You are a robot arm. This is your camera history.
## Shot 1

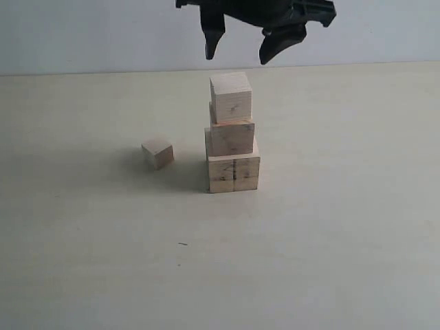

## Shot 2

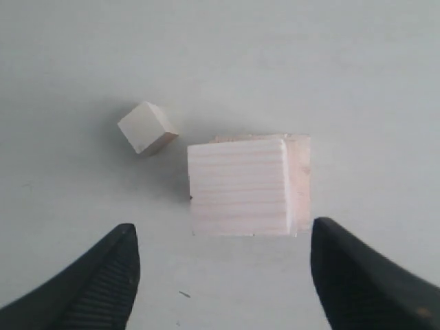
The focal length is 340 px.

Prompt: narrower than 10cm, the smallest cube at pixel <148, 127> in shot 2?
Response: yes

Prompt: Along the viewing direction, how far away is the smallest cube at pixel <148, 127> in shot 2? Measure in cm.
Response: approximately 35.0cm

